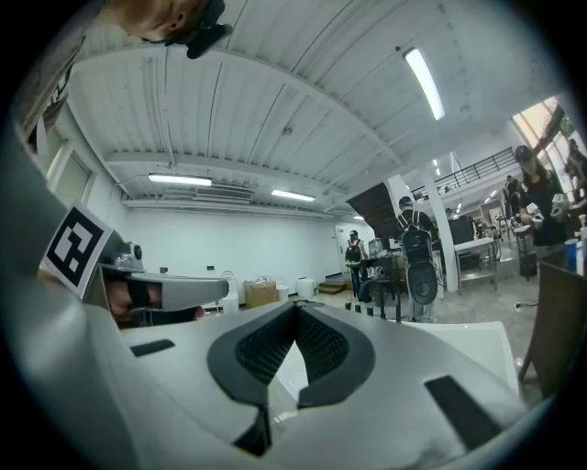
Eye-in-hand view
The spot at pixel (214, 179) is how far from the camera (m)? Round it.
Answer:
2.6m
The spot at pixel (271, 284) and the spot at pixel (301, 287): which of them is farther from the lens?
Answer:
the spot at pixel (301, 287)
Is the spot at pixel (261, 164) at less than 2m from the camera? Write 1 for yes and 0 for no.
Answer:
0
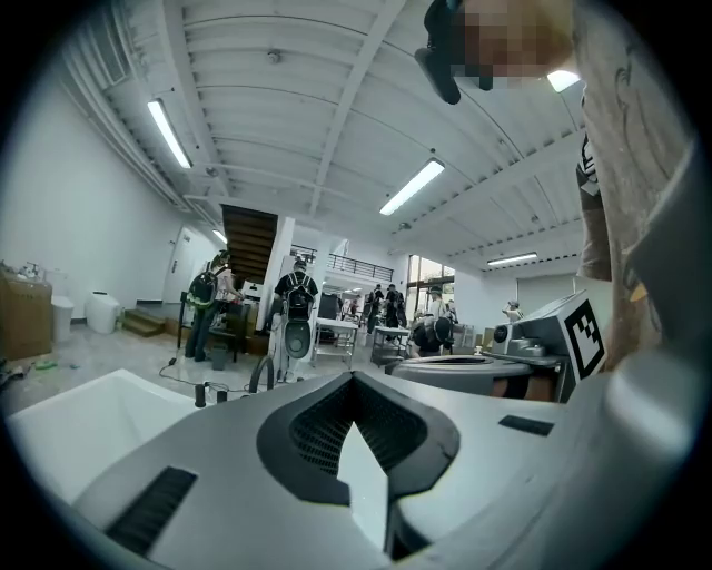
The spot at pixel (387, 214) is how far from the camera (m)? Round it.
Answer:
2.4m
The spot at pixel (381, 361) and the spot at pixel (348, 177): which of them is farther from the lens?
Answer:
the spot at pixel (381, 361)
Is the spot at pixel (465, 254) at less than 2m from the camera? Write 1 for yes and 0 for no.
Answer:
0
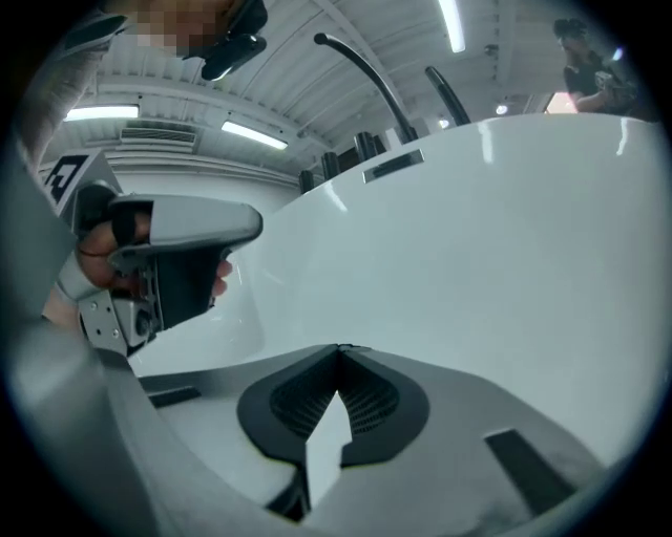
The spot at pixel (381, 224) is how far from the camera (m)? Round it.
Answer:
0.3m
The spot at pixel (344, 123) and the spot at pixel (363, 334): which of them is farther from the lens?
Answer:
the spot at pixel (344, 123)
Is the spot at pixel (442, 281) at less than 0.1m from the camera? Write 1 for yes and 0 for no.
Answer:
0
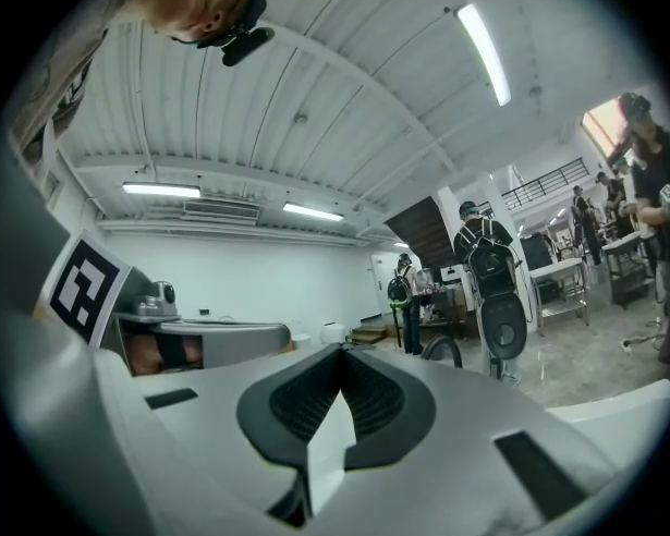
The spot at pixel (333, 139) is how far from the camera (m)? Round it.
Answer:
1.7m
The spot at pixel (440, 216) and the spot at pixel (339, 174): which of them is farther from the lens?
Answer:
the spot at pixel (440, 216)
Is the spot at pixel (230, 228) at less than 6m from the camera? Write 1 for yes and 0 for no.
Answer:
1
